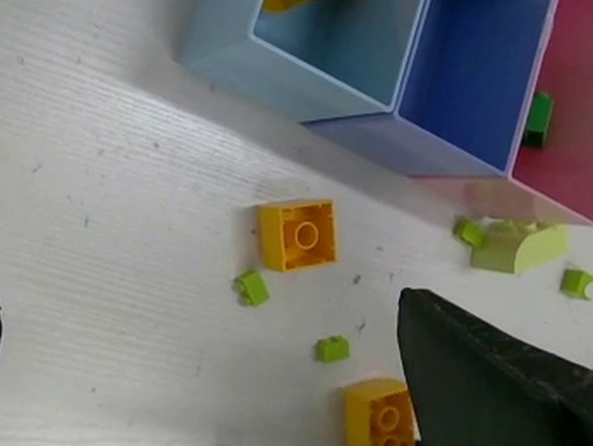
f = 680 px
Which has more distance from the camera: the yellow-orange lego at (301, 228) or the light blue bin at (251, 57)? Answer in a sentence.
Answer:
Of the light blue bin at (251, 57) and the yellow-orange lego at (301, 228), the one farther from the camera is the yellow-orange lego.
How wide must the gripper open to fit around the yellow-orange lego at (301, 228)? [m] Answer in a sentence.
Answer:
The width of the yellow-orange lego at (301, 228) is 0.038 m.
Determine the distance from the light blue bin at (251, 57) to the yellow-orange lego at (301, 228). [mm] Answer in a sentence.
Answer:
Measured point to point, the light blue bin at (251, 57) and the yellow-orange lego at (301, 228) are 100 mm apart.
